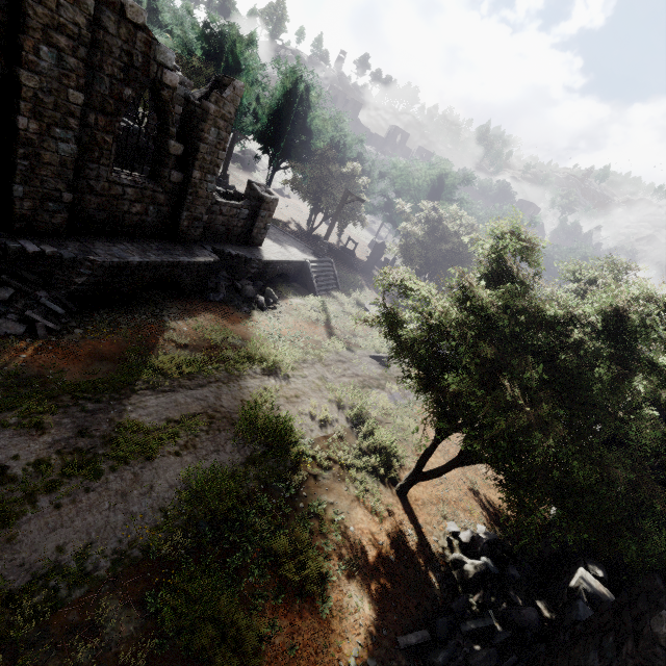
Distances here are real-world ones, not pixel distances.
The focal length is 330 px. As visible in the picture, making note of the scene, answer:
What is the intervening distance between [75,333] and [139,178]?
19.9 ft

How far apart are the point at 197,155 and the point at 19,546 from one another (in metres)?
12.4

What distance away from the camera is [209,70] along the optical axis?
27.7m

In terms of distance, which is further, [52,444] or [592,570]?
[592,570]

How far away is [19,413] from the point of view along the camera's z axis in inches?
255

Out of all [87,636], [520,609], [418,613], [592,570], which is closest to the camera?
[87,636]

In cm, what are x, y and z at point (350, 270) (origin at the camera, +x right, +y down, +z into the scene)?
(163, -598, 3164)

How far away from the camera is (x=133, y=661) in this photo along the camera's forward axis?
4.36m

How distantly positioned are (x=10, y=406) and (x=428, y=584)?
31.3 feet

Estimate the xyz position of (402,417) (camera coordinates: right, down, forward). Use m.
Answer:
(2.76, 3.38, 13.27)

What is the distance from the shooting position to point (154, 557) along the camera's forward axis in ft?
18.2

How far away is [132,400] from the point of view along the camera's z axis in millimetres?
7957

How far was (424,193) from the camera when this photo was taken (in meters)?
37.9

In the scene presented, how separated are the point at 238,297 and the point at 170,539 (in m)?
11.1

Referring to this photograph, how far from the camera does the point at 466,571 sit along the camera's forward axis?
8.04m

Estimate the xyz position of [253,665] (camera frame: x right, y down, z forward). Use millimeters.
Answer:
(-1185, 4949, 4957)

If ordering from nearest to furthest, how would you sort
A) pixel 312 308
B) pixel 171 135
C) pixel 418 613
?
pixel 418 613
pixel 171 135
pixel 312 308

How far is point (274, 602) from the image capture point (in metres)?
5.80

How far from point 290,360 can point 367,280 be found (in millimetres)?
20327

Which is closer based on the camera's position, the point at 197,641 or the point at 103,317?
the point at 197,641

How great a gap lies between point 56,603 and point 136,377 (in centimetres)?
505

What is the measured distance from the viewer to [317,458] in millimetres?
9219
